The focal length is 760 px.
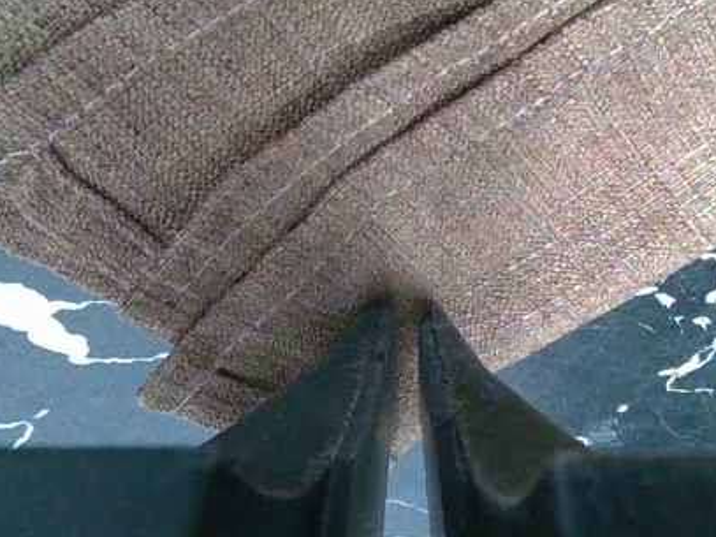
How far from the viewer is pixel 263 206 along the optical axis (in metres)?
0.122

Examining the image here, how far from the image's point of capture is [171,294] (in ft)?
0.431

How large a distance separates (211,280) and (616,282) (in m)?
0.074

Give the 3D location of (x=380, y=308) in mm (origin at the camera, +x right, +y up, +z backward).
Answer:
(4, -7, -135)

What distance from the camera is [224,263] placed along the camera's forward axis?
0.424ft

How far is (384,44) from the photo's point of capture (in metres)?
0.108

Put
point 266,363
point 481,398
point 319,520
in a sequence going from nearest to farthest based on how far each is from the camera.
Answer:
point 319,520
point 481,398
point 266,363

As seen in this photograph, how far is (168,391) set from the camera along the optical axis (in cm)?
15.0

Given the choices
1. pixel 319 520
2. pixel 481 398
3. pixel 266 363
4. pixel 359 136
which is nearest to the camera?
pixel 319 520

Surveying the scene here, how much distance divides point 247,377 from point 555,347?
6.8 cm

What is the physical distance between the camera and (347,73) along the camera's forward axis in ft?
0.365

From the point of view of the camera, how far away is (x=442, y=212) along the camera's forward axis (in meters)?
0.127

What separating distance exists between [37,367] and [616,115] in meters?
0.113

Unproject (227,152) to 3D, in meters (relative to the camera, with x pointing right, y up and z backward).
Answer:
(-0.020, 0.018, -0.117)

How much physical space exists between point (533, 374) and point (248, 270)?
3.01 inches

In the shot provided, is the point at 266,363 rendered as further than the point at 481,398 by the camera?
Yes

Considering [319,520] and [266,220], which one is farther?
[266,220]

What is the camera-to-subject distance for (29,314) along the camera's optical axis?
0.456ft

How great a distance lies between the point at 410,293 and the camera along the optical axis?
0.138m

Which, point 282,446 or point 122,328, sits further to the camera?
point 122,328

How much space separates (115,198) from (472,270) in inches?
2.41

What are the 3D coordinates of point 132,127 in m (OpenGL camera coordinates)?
(-0.032, 0.020, -0.111)

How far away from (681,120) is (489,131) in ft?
0.105
